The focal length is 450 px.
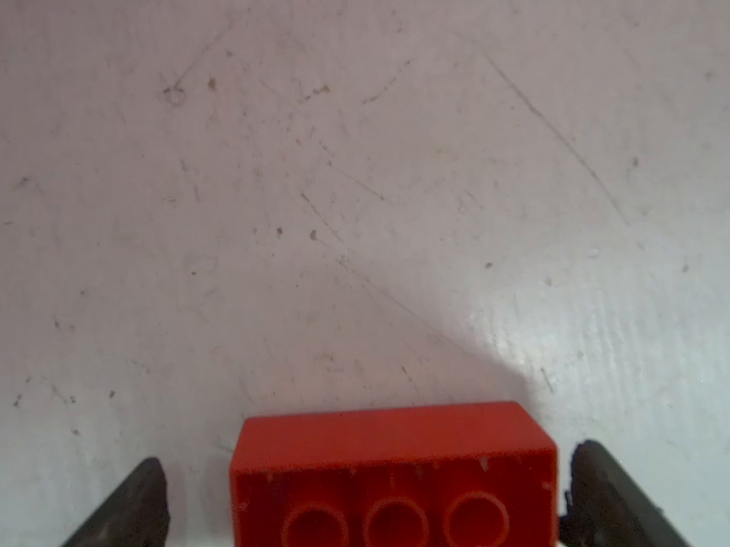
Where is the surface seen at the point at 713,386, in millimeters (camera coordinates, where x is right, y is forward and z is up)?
(84, 119, -25)

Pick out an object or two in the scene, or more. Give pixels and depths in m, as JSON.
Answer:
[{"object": "red brick", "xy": [393, 512], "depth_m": 0.096}, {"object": "white table", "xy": [310, 119], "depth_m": 0.098}]

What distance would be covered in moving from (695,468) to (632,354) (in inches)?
1.30

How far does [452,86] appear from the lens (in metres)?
0.100

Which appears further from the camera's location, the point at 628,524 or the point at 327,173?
the point at 327,173

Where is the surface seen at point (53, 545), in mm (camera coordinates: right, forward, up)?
(-76, 108, -62)

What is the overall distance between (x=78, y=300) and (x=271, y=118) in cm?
5.9

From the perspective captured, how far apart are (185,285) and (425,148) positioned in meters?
0.063

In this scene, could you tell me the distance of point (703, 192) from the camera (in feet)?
0.359

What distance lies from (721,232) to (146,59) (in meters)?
0.137

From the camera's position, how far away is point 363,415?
0.351 ft

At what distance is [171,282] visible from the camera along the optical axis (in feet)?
0.329

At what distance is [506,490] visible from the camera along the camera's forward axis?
0.292 ft

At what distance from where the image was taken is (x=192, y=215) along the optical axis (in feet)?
0.323

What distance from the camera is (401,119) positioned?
100 mm

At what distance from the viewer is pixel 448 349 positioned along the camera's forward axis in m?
0.110
